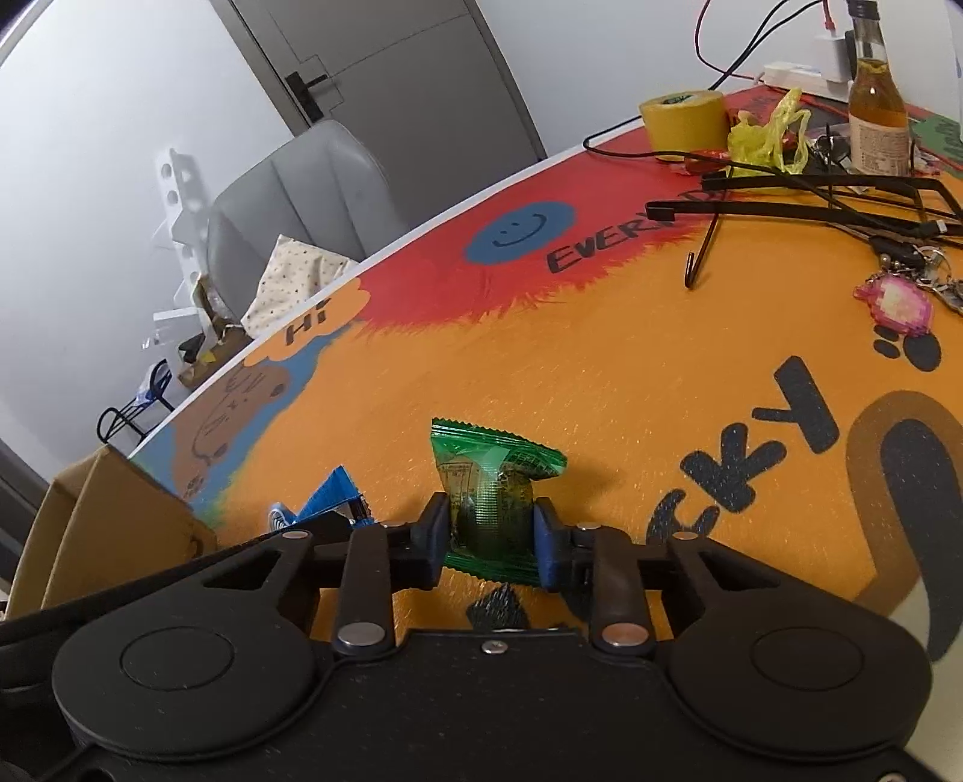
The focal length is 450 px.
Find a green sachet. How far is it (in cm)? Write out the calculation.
Pixel: (486, 468)
Opposite edges: (468, 572), (502, 431)
Size in pixels = √((502 − 468)² + (572 − 431)²) = 145 px
True size ≈ 4.6 cm
Depth = focal length × true size ÷ size in pixels = 450 × 4.6 ÷ 145 = 14.3 cm
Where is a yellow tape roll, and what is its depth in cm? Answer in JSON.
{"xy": [680, 120], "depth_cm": 30.7}
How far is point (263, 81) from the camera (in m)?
1.256
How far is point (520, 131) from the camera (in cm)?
172.7
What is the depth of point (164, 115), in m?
1.157
